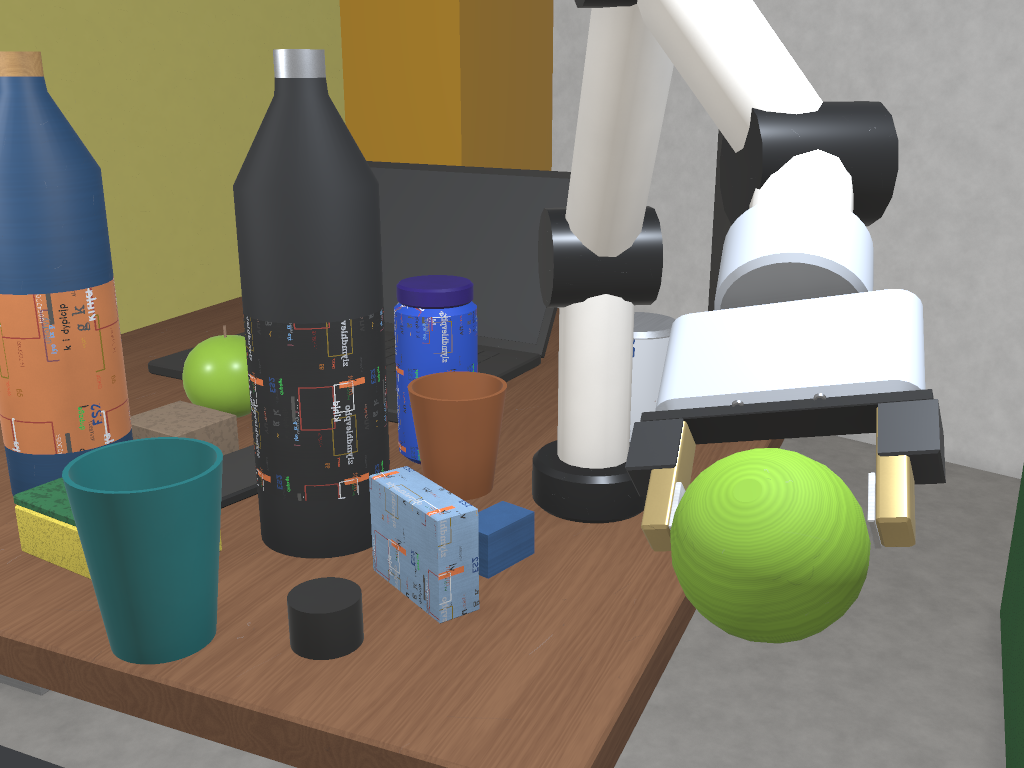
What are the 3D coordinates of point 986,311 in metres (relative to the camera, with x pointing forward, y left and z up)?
(3.011, -1.402, 0.214)

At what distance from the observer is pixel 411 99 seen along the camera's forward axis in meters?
2.60

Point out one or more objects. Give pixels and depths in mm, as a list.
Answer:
- box [425, 542]: 573 mm
- bottle [312, 317]: 607 mm

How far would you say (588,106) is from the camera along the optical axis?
58.9 centimetres

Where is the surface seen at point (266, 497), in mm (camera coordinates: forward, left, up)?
(656, 158, -73)

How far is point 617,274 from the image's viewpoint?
66.1 cm

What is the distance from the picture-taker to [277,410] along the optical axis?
628 millimetres

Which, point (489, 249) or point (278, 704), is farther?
point (489, 249)

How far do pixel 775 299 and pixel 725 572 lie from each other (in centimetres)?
15.8

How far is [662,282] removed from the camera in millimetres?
3725

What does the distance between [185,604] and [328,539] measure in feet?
0.43

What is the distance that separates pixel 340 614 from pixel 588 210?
28.5 cm

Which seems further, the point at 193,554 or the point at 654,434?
the point at 193,554

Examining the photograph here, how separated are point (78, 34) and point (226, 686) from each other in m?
3.13

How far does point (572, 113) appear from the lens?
3814 mm

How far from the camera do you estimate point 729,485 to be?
370 millimetres

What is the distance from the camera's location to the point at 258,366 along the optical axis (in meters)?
0.63
